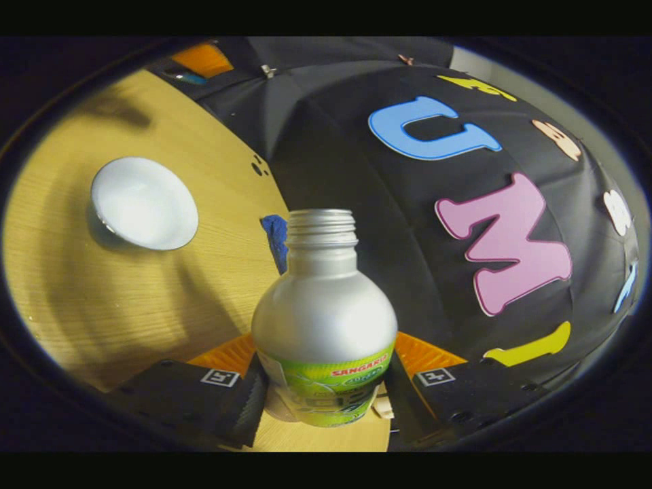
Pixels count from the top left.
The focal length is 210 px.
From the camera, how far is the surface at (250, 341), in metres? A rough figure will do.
0.11 metres
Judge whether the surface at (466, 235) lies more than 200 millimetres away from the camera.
yes
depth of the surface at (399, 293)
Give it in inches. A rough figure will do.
17 inches
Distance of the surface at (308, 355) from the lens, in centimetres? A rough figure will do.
7 centimetres
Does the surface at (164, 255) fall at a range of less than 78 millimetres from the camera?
no
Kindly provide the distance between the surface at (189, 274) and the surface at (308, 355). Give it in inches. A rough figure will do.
5 inches
